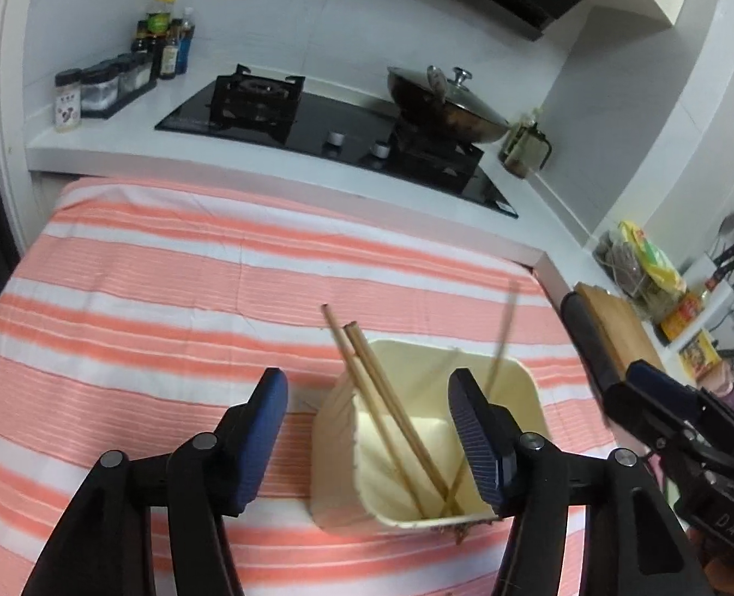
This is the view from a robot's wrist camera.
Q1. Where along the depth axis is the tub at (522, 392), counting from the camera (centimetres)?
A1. Around 26.3 cm.

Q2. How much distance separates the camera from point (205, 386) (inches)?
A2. Around 11.0 in.

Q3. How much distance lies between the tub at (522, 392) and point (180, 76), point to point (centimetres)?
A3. Around 102.0 cm.

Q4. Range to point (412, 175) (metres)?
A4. Around 0.615 m.

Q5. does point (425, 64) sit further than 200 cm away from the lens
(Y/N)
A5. N.

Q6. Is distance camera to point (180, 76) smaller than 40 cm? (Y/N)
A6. N.

